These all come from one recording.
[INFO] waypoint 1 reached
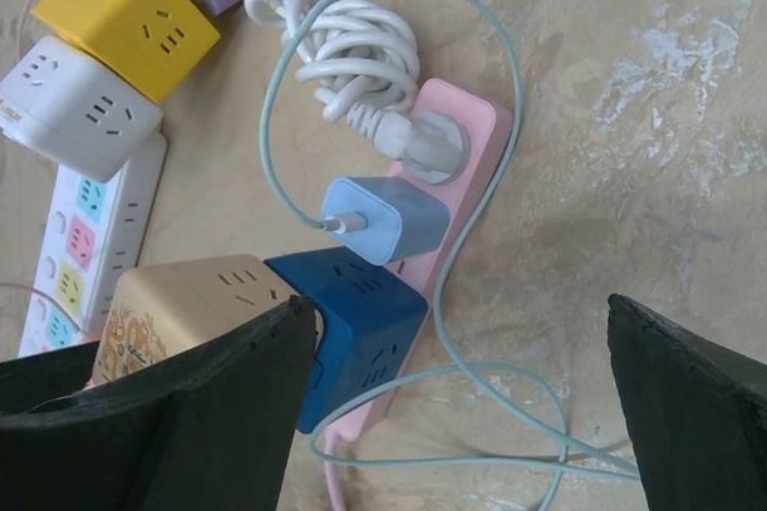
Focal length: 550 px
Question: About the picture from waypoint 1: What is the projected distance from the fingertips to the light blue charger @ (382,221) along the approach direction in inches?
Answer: 3

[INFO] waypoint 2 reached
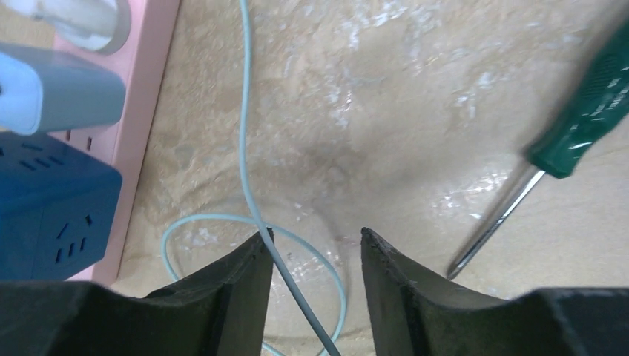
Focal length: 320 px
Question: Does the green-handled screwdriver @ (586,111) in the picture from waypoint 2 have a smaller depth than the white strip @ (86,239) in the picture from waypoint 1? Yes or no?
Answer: yes

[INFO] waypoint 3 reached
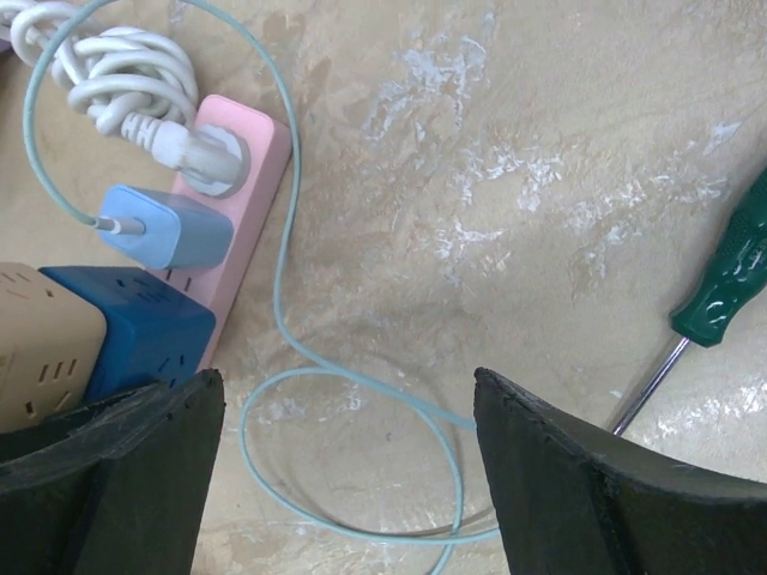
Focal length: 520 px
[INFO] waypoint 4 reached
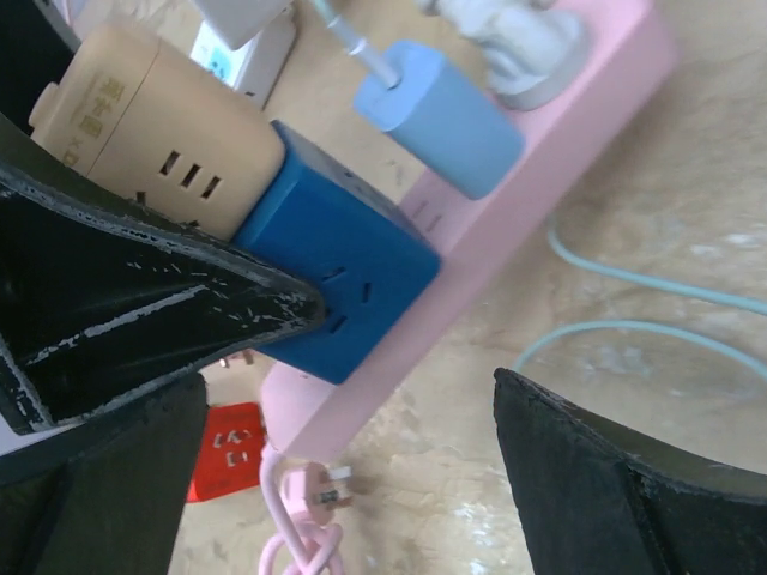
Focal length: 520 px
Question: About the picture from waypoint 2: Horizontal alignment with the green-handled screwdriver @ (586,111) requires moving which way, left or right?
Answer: right

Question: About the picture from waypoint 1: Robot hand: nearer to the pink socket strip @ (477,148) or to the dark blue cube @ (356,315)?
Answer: dark blue cube

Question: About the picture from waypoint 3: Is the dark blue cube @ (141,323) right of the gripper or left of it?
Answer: left

